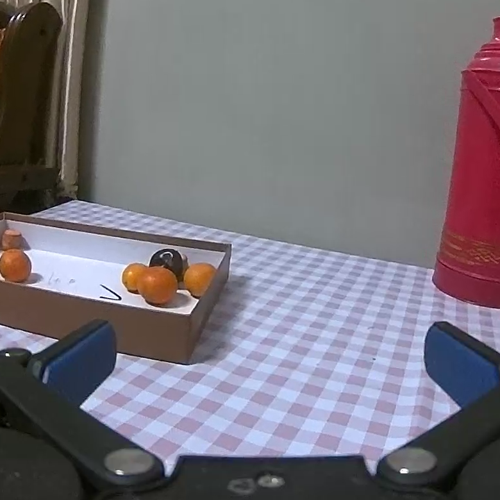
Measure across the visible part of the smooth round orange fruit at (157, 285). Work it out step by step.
True size ≈ 4.0 cm
Edge pixels: (143, 271), (171, 299)
Size in pixels = √((171 − 143)² + (299 − 271)²) = 40 px
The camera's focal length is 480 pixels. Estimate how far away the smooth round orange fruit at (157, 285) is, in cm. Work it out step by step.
Distance from the camera = focal length × true size / size in pixels = 480 × 4.0 / 40 = 48.0 cm
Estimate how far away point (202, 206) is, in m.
0.868
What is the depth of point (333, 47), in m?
0.737
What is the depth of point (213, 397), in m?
0.338
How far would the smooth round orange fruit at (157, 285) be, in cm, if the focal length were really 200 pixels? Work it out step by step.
Distance from the camera = focal length × true size / size in pixels = 200 × 4.0 / 40 = 20.0 cm
